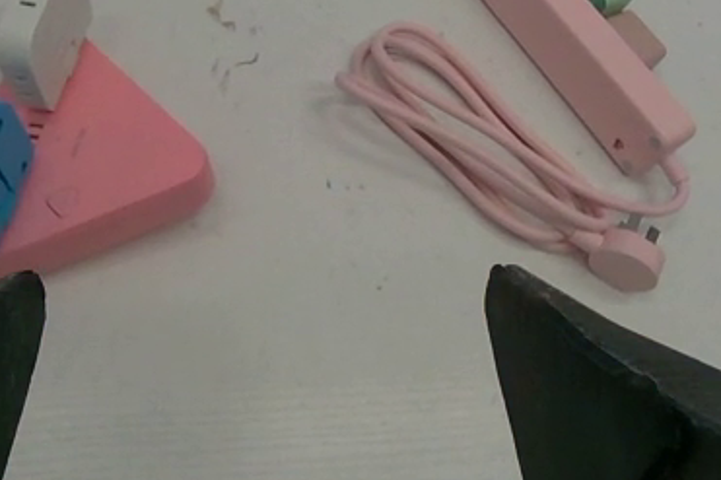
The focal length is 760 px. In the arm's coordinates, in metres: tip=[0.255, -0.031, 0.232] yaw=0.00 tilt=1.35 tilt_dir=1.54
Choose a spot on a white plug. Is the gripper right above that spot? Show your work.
White plug: at (43, 30)
Where the gripper would land: (209, 447)
Offset right in the image ~ -0.087 m
Offset up in the image ~ 0.161 m
Image right, in the arm's axes = (cos(yaw), sin(yaw)) = (cos(0.00), sin(0.00)) = (1.000, 0.000)
Image up, in the arm's axes = (-sin(yaw), cos(yaw)) = (0.000, 1.000)
Move = offset right * image right + offset up * image up = -0.087 * (1.000, 0.000) + 0.161 * (0.000, 1.000) = (-0.087, 0.161) m
Target = tip + move = (0.255, -0.031) + (-0.087, 0.161) = (0.168, 0.130) m
Length of the move = sqrt((-0.087)**2 + 0.161**2) = 0.183 m
Lined up (within 0.02 m)? 0.183 >= 0.02, so no
